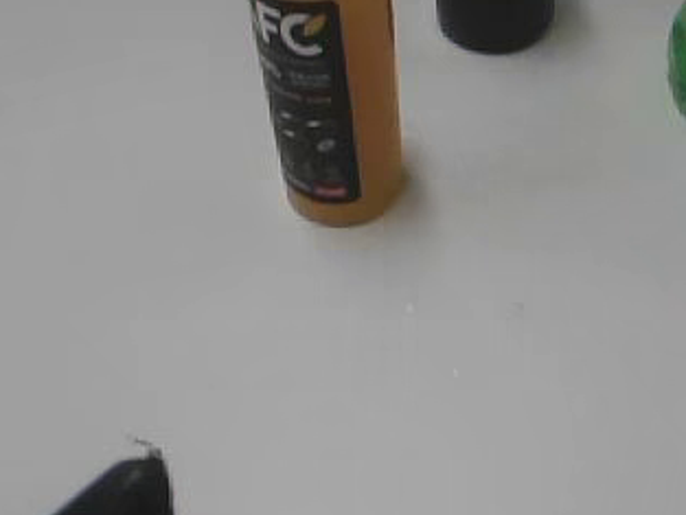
Is the spot at pixel (115, 97) nearer than 300 mm to the camera or not?
A. No
B. Yes
-> A
Less than 650 mm between the lens and the spot at pixel (60, 472)?
A. Yes
B. No
-> A
Guess how far the spot at pixel (581, 428) is from the lens.
A. 632 mm
B. 392 mm
C. 1019 mm
-> B
